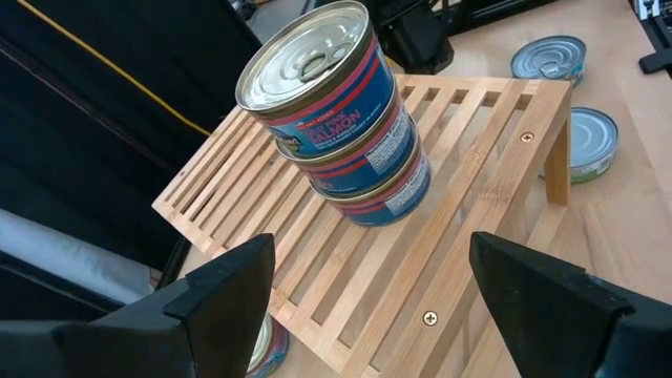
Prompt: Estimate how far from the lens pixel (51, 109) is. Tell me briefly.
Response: Around 1379 mm.

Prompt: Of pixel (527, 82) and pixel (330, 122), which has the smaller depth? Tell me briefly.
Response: Pixel (330, 122) is in front.

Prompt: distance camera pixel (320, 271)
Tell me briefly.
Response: That's 255 mm.

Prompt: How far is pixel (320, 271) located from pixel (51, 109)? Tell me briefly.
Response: Roughly 1666 mm.

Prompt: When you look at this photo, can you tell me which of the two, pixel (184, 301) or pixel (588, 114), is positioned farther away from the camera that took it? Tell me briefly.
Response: pixel (588, 114)

